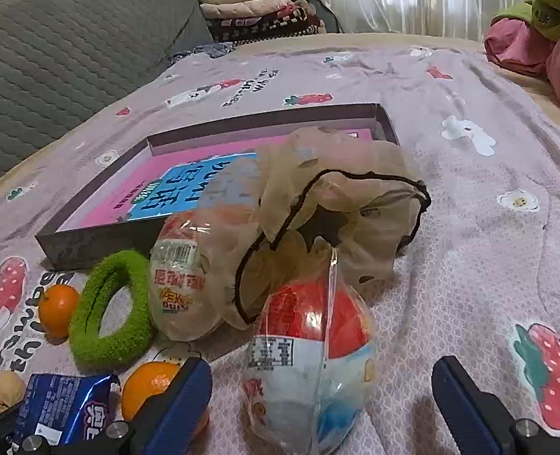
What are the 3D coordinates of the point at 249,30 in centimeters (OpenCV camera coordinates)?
(-21.8, -118.4, 172.5)

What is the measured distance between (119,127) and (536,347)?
26.98 inches

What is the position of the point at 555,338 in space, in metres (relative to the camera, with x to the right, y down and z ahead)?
(0.139, 0.052, 0.118)

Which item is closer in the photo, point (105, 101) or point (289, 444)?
point (289, 444)

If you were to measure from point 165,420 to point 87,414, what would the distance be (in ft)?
0.257

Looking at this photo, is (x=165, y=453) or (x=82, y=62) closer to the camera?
(x=165, y=453)

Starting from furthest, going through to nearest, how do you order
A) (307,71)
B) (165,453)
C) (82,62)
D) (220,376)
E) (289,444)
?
(82,62), (307,71), (220,376), (289,444), (165,453)

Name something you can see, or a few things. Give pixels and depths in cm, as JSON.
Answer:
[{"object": "tray", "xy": [112, 226], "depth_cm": 21.0}, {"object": "wrapped egg-shaped toy", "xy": [307, 369], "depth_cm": 9.5}]

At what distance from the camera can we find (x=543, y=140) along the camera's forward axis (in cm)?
28.6

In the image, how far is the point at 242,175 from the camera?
14.5 cm

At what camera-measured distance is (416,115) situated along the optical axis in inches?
15.09

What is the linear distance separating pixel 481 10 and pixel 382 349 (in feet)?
9.971

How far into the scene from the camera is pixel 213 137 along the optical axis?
40.0cm

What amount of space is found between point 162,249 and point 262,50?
1351 mm

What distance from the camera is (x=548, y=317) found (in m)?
0.126

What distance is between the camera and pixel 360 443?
105 mm

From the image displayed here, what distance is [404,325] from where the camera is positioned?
0.139m

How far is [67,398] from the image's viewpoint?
118 millimetres
